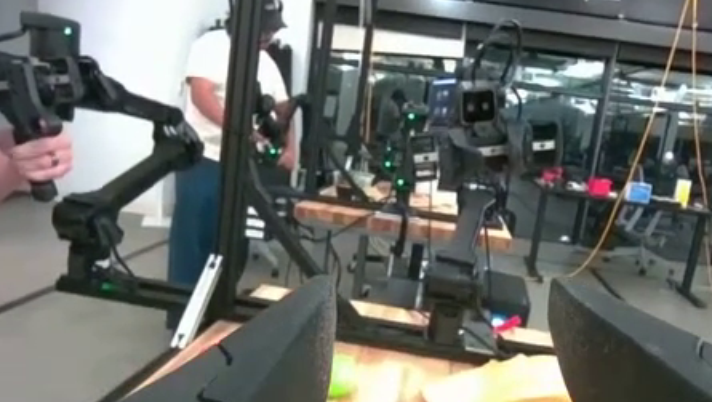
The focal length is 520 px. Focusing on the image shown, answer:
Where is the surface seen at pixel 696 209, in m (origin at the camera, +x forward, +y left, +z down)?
(3.737, -2.617, 0.061)

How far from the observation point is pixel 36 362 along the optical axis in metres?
2.241

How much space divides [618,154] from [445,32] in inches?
73.84

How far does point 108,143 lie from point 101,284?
367.1cm

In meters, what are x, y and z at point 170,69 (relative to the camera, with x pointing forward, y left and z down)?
(3.927, 1.332, -0.951)

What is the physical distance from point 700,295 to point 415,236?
11.598 ft

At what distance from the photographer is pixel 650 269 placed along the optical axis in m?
4.479

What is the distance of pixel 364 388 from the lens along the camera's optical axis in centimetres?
67.6

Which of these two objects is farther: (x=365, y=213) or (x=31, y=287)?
(x=31, y=287)

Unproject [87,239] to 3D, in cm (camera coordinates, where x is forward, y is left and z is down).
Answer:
(85.8, 41.9, 6.1)

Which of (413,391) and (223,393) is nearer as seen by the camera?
(223,393)

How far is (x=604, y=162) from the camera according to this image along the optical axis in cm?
440.3

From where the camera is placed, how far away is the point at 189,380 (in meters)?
0.067

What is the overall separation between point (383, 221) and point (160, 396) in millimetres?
1740

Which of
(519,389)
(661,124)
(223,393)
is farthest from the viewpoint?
(661,124)

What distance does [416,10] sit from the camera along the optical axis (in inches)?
182.81

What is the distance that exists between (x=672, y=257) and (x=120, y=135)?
474.5cm

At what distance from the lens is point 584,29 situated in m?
4.332

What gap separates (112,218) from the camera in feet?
2.884

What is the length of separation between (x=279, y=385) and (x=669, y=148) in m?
5.017

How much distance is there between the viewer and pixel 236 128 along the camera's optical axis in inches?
31.24

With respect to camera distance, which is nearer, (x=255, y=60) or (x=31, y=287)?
(x=255, y=60)

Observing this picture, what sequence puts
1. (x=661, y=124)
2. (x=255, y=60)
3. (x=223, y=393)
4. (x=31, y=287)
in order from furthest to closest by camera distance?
(x=661, y=124), (x=31, y=287), (x=255, y=60), (x=223, y=393)
